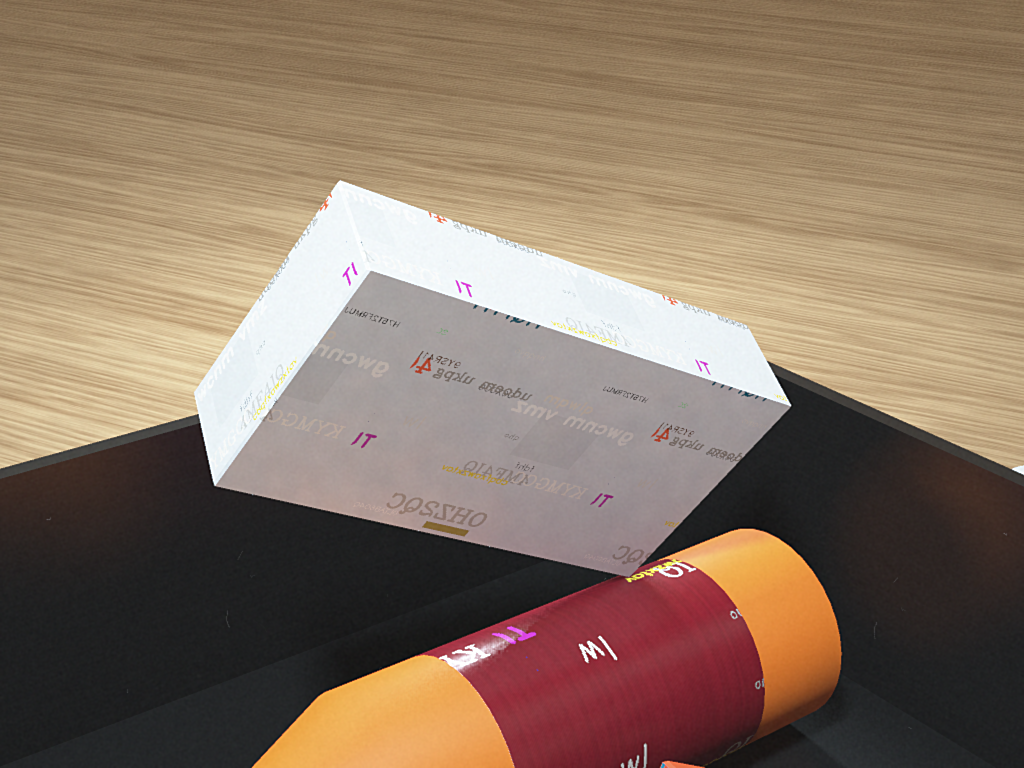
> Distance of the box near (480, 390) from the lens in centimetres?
51.9cm
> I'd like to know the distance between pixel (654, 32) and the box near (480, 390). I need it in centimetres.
138.8cm
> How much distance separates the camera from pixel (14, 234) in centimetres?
120.0cm
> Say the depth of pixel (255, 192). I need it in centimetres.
129.6cm
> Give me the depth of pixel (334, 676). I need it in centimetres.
68.4cm
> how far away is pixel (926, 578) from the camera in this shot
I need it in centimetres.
63.7cm
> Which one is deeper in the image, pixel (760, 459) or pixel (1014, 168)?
Pixel (1014, 168)
